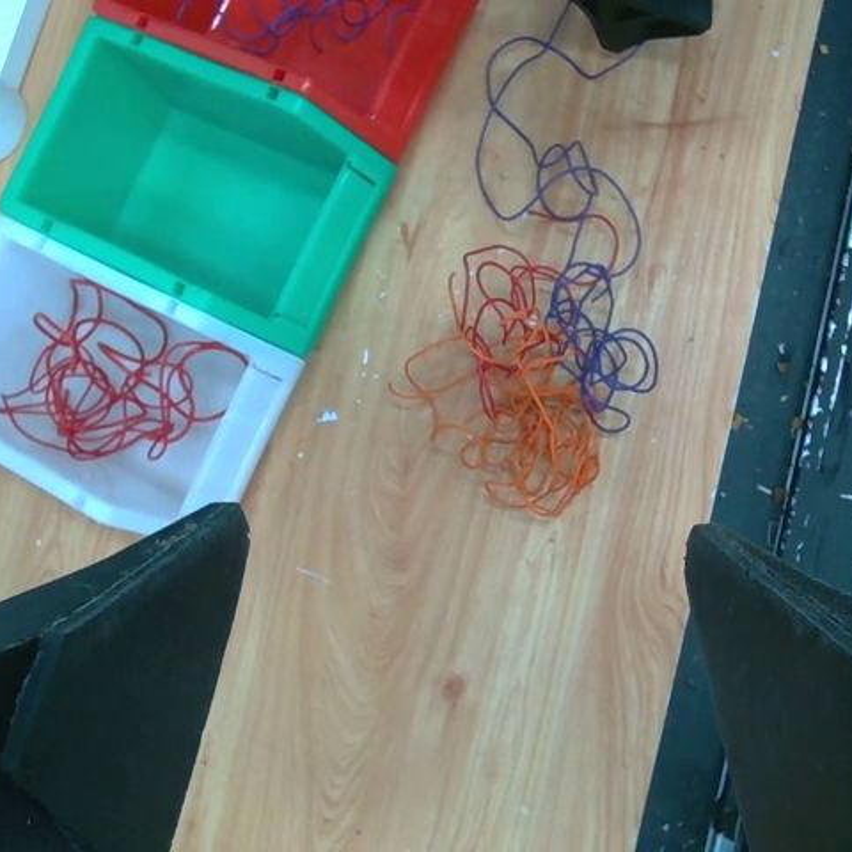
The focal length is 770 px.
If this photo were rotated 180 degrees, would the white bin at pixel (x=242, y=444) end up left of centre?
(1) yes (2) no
2
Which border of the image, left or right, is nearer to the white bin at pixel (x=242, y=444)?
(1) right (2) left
2
